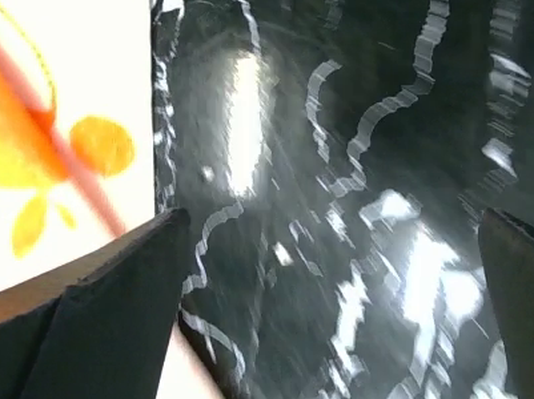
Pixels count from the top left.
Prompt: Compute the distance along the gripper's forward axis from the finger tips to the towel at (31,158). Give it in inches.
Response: 2.7 in

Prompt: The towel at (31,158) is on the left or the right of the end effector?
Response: left

